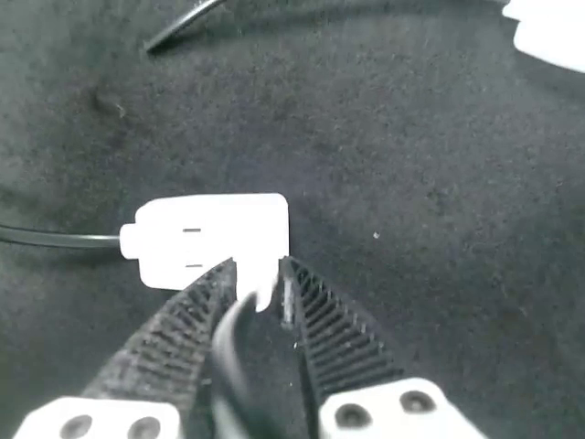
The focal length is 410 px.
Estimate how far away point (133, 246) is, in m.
0.14
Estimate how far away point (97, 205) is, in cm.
15.1
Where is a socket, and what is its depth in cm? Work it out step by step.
Position in the image: (211, 236)
Edges: (121, 251), (288, 251)
Size in the image = 288 − 121 = 167 px
Physical size ≈ 5.6 cm
Depth = focal length × physical size / size in the image = 410 × 5.6 / 167 = 13.7 cm
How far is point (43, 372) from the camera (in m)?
0.16
